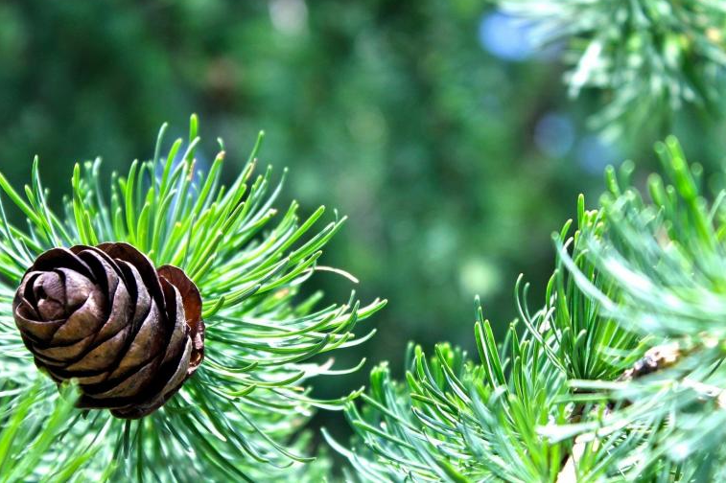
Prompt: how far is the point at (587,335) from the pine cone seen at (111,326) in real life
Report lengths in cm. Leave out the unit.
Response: 7.0

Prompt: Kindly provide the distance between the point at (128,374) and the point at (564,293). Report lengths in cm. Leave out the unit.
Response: 6.5

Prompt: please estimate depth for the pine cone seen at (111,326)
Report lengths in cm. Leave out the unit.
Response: 20.5

